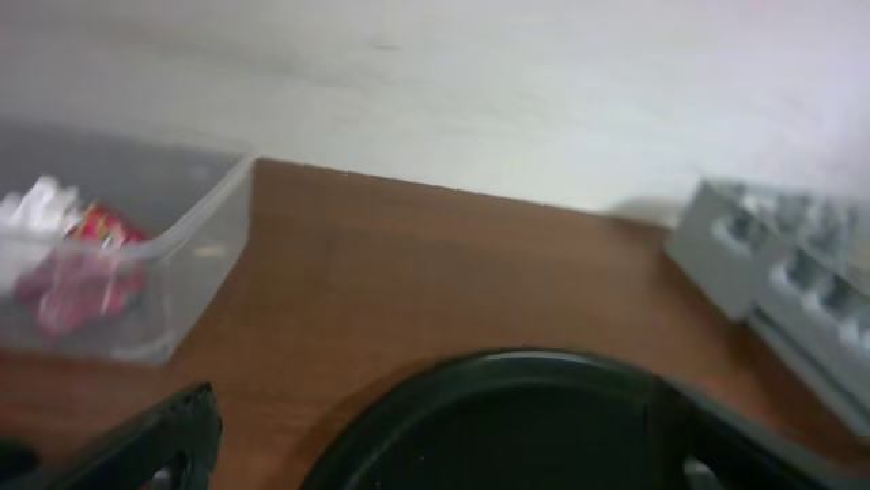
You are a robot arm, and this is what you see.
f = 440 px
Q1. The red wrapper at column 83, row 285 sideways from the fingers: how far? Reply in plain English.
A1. Taken left-right from the claw, the red wrapper at column 83, row 285 is located 19.1 cm left.

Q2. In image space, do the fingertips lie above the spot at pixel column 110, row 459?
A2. Yes.

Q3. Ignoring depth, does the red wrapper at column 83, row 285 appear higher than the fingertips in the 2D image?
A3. Yes.

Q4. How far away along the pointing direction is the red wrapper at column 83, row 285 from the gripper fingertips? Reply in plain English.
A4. The remaining forward travel before the fingers are even with the red wrapper at column 83, row 285 is 13.2 cm.

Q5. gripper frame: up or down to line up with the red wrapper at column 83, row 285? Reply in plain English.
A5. In the gripper's frame, the vertical direction toward the red wrapper at column 83, row 285 is down.

